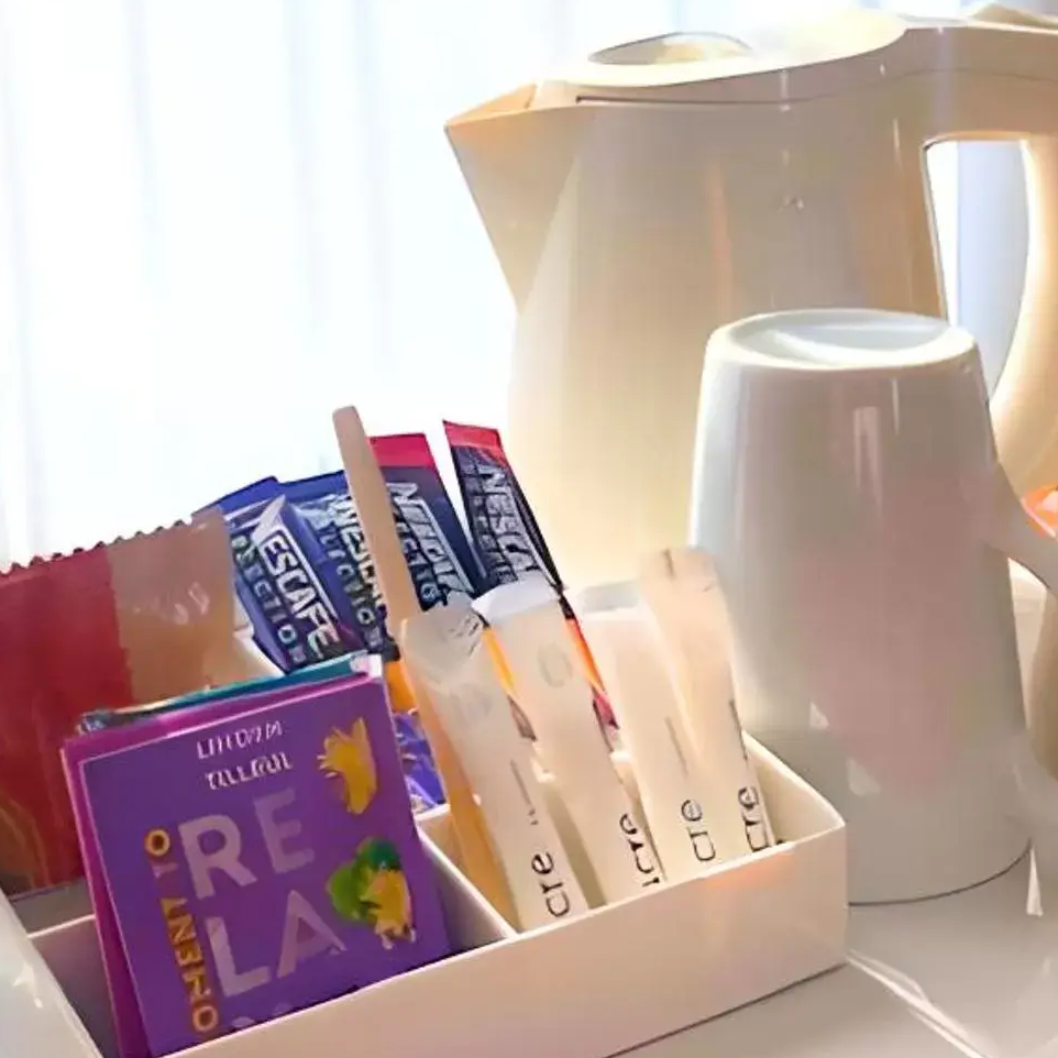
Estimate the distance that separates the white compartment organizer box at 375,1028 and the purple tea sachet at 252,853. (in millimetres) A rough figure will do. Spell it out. thirty-seven millimetres
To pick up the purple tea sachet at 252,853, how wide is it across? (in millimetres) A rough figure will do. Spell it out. sixty-nine millimetres
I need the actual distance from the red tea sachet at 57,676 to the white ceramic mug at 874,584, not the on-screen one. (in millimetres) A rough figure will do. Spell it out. one hundred sixty millimetres
